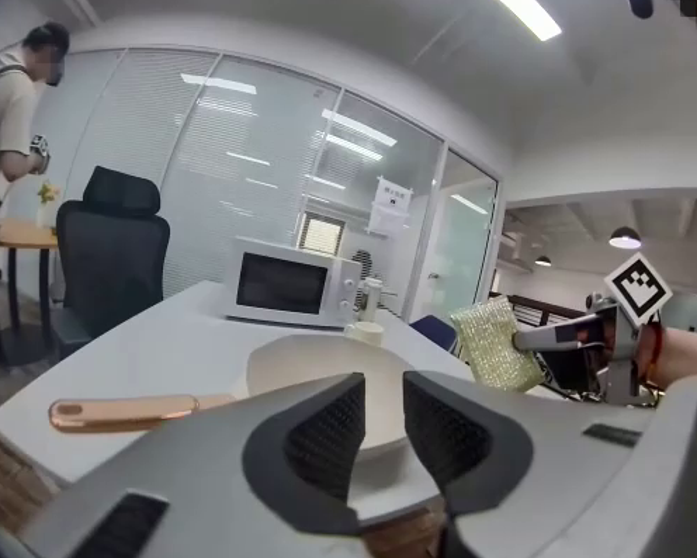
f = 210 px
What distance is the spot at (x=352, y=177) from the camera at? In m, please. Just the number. 1.5
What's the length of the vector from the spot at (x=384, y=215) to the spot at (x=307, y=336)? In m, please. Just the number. 1.4
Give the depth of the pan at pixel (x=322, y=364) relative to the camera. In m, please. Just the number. 0.4
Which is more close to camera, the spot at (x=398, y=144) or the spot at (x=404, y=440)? spot at (x=404, y=440)
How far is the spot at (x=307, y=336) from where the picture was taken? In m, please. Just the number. 0.5
